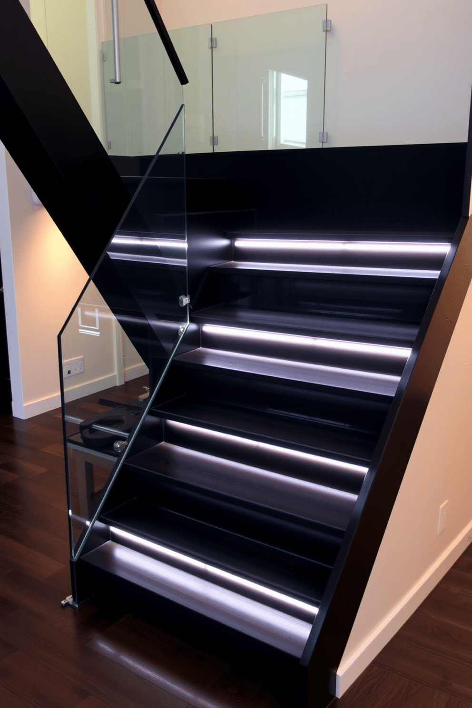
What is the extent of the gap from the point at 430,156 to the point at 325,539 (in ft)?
6.93

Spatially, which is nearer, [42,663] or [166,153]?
[42,663]

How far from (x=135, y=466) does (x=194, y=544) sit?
41 centimetres

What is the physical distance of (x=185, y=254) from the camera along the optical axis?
2934 millimetres

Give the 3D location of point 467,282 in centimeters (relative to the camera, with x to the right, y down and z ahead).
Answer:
(89, -28, 234)

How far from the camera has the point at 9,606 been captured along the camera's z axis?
2.44 metres

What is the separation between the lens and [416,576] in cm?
244

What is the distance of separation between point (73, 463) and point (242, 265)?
1.38 m

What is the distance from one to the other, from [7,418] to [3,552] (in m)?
1.88

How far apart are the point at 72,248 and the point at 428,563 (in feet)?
7.23

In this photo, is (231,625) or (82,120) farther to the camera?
(82,120)

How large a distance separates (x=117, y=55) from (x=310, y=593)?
2.33 m

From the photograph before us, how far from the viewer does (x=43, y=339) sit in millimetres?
4570

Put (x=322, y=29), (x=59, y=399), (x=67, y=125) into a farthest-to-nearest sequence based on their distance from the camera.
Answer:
(x=59, y=399) → (x=322, y=29) → (x=67, y=125)

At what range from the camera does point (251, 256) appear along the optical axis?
325cm

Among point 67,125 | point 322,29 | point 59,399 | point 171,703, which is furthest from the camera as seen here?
point 59,399

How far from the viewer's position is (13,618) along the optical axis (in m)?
2.36

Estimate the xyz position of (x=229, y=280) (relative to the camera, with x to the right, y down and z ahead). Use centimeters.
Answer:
(-3, -38, 317)

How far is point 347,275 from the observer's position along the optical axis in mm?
2754

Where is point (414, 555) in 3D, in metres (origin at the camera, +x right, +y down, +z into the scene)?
(0.70, 0.79, 2.38)

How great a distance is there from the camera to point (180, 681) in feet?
6.71

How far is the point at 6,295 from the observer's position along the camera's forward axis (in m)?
4.37
